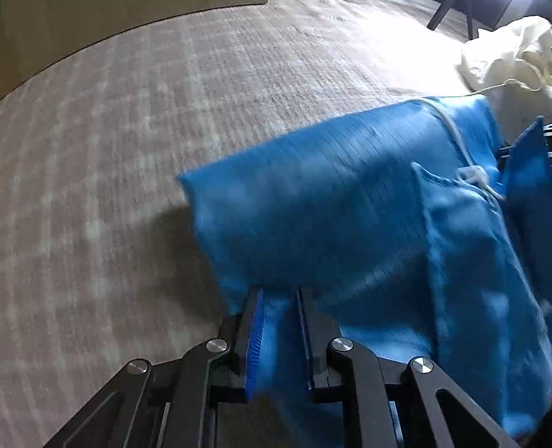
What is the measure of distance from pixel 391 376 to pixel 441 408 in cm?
2.0

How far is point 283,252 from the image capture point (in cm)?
11.7

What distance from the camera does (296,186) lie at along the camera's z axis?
0.12 m

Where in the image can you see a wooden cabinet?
[92, 1]

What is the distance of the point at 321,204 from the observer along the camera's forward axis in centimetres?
11.6

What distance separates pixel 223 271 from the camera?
0.12m

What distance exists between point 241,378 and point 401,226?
0.10 meters

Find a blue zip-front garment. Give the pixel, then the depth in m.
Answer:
(369, 214), 0.118 m

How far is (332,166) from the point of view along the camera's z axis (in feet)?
0.38

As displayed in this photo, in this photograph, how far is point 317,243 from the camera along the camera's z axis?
0.386 feet

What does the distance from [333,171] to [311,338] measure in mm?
73

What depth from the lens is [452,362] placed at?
0.10 m

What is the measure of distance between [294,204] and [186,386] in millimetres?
85

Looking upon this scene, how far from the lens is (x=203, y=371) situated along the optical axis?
0.06 m

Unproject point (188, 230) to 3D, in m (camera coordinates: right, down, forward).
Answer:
(-0.052, 0.004, 0.148)

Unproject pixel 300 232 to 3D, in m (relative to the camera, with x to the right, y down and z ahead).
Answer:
(0.011, 0.004, 0.117)

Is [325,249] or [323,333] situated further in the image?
[325,249]

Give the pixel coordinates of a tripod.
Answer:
(446, 6)

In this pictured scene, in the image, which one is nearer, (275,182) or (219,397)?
(219,397)

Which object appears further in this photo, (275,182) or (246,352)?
(275,182)
